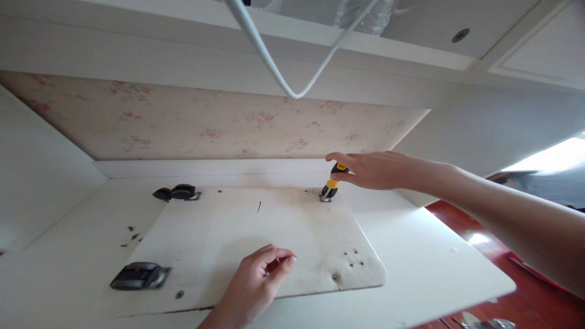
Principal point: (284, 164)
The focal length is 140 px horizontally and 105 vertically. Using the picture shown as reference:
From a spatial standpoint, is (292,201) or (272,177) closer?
(292,201)

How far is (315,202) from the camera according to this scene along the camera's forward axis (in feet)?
1.38

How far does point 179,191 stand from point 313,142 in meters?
0.51

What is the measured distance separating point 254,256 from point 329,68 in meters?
0.55

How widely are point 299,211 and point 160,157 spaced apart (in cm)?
57.9

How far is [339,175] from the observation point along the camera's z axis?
265 mm

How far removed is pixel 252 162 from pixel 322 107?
1.262ft

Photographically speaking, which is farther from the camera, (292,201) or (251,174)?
(251,174)

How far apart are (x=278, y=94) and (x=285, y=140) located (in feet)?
0.68

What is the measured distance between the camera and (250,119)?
46.3cm

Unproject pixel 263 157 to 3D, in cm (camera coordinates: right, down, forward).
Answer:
(-9.1, -3.8, 62.0)

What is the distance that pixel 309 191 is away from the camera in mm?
459

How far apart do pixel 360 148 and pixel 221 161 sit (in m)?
0.65

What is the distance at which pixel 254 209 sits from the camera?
377 millimetres

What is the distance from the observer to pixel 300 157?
0.66m

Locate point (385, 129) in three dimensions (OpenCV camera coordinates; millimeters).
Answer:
(440, -198, 615)

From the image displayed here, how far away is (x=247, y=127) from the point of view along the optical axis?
48.7cm

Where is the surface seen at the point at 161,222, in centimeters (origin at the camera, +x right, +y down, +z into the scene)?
(-28.6, 18.0, 32.7)

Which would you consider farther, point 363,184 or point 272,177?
point 272,177

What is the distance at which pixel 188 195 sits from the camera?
0.36 m

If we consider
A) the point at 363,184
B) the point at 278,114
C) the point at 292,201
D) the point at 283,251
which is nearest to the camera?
the point at 363,184

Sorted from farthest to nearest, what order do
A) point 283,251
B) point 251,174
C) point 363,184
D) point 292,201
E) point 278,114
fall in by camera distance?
point 251,174
point 278,114
point 292,201
point 283,251
point 363,184

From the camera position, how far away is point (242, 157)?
1.978 feet
